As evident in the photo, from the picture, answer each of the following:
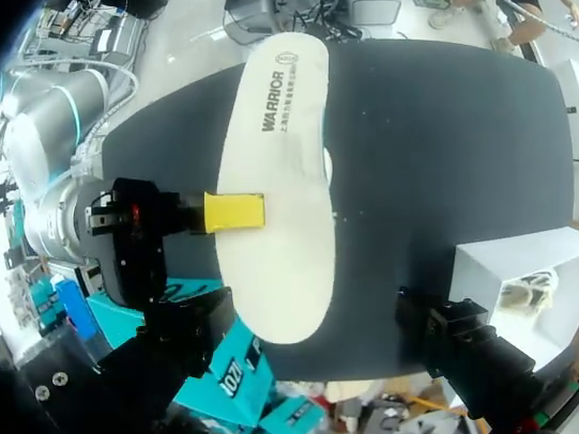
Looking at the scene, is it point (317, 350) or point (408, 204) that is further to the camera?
point (317, 350)

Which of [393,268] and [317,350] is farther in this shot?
[317,350]

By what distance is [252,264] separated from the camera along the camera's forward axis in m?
0.152

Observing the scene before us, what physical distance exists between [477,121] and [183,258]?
23.92 inches

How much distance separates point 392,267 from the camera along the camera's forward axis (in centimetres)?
33.6

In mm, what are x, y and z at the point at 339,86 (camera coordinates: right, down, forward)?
(72, -200, 297)

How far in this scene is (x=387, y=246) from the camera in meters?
0.331

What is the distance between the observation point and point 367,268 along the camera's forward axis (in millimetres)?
347

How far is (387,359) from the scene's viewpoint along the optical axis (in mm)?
376

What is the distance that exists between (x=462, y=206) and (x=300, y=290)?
312 millimetres

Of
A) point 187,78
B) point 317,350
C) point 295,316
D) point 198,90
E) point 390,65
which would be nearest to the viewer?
point 295,316

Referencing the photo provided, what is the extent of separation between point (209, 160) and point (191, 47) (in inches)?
52.53

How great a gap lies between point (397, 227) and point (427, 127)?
16.5 cm

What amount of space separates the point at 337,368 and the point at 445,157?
0.467m

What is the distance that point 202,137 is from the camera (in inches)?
14.38

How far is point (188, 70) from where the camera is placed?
3.615ft

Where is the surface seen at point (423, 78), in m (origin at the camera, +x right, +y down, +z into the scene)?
(0.205, -0.221, 0.261)

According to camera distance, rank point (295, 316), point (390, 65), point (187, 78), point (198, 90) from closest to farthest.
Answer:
point (295, 316) → point (390, 65) → point (198, 90) → point (187, 78)

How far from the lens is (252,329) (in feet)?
0.500

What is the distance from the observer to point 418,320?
2.89 inches

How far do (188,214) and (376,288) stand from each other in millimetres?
322

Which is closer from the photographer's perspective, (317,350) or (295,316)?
(295,316)

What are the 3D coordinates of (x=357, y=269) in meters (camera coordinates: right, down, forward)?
(0.111, 0.087, 0.351)
